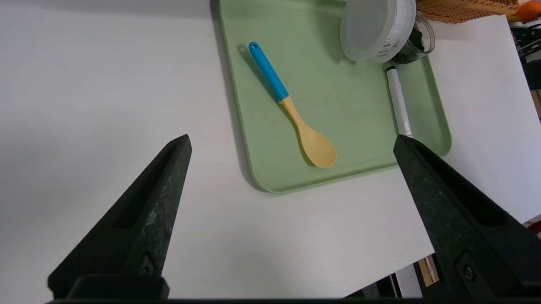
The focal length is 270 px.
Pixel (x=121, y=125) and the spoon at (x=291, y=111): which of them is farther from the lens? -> The spoon at (x=291, y=111)
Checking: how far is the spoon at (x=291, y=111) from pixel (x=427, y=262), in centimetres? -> 30.9 cm
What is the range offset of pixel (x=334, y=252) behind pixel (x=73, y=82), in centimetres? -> 8.4 cm
